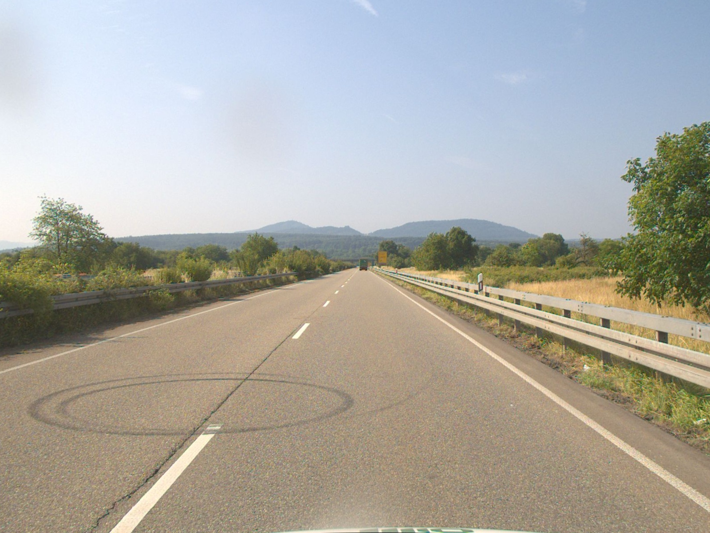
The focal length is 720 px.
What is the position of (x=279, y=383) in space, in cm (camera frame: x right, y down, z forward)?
(-98, 144, 935)

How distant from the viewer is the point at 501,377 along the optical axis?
386 inches

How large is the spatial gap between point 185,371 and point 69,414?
2979 mm

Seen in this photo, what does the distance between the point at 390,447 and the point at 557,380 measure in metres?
4.26

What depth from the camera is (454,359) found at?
38.6 ft

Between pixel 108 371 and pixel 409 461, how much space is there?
6.19 metres

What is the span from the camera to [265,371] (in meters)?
10.4

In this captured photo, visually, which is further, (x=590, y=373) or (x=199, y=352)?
(x=199, y=352)

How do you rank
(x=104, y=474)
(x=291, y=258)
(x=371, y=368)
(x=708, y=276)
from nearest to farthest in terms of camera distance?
(x=104, y=474), (x=371, y=368), (x=708, y=276), (x=291, y=258)

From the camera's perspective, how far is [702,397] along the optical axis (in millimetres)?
7388

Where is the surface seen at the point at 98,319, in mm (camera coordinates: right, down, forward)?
(-6600, 1300, 18679)

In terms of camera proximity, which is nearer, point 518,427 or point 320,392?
point 518,427

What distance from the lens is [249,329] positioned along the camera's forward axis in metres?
16.9

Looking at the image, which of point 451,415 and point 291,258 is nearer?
point 451,415

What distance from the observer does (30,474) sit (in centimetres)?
537

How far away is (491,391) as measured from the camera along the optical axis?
8.82 meters

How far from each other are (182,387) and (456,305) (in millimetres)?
18740

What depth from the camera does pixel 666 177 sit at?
24.3m

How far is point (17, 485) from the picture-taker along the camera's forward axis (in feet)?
16.8

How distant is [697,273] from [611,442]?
725 inches

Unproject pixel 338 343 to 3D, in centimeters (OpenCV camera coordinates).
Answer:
(-32, 144, 1417)

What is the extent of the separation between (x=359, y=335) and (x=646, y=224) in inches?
620

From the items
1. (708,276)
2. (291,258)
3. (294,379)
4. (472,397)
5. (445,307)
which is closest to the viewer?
(472,397)
